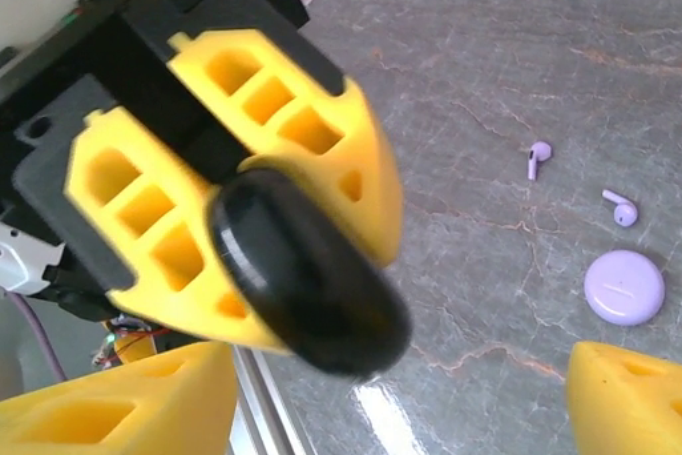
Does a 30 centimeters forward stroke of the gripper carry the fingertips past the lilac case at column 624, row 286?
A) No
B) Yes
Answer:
B
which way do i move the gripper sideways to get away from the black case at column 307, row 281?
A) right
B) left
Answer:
A
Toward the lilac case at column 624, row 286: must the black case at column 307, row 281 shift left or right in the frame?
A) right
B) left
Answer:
A
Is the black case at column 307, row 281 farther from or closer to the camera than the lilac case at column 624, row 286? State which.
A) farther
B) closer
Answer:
B
